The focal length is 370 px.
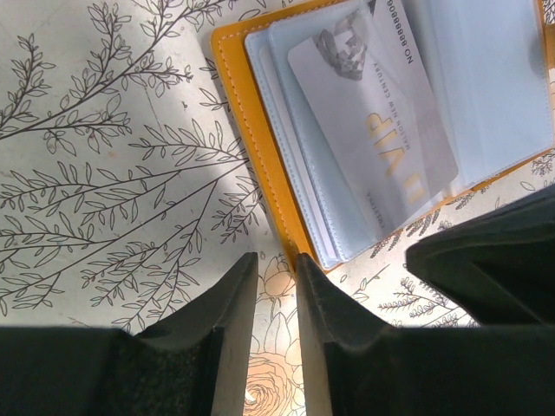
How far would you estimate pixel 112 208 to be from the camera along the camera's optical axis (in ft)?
0.420

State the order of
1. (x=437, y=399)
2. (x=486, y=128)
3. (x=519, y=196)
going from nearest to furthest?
(x=437, y=399) → (x=486, y=128) → (x=519, y=196)

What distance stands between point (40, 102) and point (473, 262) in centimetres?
14.6

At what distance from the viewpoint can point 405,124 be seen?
0.153m

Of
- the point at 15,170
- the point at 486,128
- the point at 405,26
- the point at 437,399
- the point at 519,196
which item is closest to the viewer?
the point at 437,399

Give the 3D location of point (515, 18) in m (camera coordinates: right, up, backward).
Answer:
(0.106, 0.085, -0.164)

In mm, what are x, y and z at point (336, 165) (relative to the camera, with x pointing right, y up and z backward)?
(23, 16, -144)

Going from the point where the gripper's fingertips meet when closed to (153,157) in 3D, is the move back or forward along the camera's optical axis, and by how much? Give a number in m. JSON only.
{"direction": "back", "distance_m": 0.019}

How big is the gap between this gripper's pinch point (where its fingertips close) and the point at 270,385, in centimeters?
6.3

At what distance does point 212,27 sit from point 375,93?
65 millimetres

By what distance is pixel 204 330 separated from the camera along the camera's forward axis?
0.074m

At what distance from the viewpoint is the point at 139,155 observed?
0.420 feet

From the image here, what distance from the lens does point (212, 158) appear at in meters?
0.137

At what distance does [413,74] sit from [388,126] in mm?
24

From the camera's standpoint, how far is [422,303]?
19.3cm

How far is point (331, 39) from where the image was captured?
0.437ft

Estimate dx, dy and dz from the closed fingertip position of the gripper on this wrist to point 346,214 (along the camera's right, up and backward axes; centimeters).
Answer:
(2.8, 1.8, 0.0)

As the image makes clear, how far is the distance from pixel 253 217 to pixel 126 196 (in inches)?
1.87

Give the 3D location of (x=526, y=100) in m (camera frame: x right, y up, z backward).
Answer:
(0.117, 0.051, -0.172)

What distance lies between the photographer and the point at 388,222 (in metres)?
0.159

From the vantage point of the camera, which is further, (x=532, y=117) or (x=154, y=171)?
(x=532, y=117)

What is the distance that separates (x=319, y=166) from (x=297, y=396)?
0.110 m

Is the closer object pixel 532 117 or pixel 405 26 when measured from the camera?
pixel 405 26

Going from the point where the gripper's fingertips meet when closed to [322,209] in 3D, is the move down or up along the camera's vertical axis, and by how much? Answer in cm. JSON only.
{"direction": "up", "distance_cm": 2.0}

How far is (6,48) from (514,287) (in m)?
0.166

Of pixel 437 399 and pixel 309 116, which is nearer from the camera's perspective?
pixel 437 399

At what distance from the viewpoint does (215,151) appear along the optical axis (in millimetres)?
137
